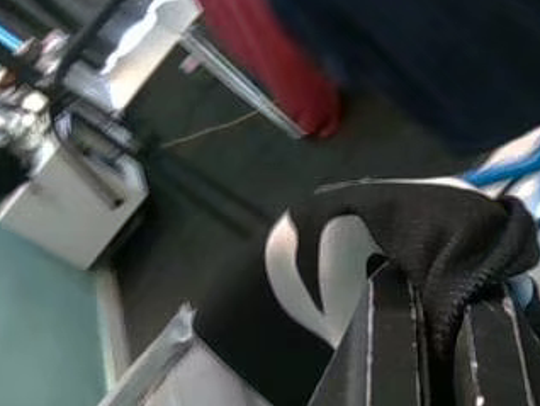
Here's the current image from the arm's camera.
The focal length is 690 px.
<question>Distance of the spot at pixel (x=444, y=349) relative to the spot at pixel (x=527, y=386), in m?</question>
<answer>0.013 meters.</answer>
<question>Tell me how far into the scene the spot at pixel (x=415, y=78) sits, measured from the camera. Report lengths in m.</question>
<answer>0.925 meters.</answer>
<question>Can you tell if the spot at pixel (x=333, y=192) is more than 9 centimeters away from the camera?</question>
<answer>Yep.</answer>
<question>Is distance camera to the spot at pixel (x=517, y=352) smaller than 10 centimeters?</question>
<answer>Yep.</answer>
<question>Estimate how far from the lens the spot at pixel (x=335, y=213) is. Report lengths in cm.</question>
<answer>12.1 centimeters.</answer>
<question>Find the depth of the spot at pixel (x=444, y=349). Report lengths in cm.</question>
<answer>8.1 centimeters.</answer>
